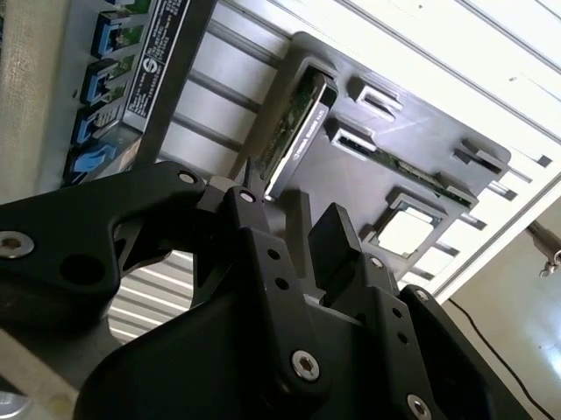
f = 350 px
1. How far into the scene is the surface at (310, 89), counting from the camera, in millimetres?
222
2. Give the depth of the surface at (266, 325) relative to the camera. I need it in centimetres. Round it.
7
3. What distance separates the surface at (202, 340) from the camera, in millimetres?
66
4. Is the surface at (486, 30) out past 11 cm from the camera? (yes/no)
yes
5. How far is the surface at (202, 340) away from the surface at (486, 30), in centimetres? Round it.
30
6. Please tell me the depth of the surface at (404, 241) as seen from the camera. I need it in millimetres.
334
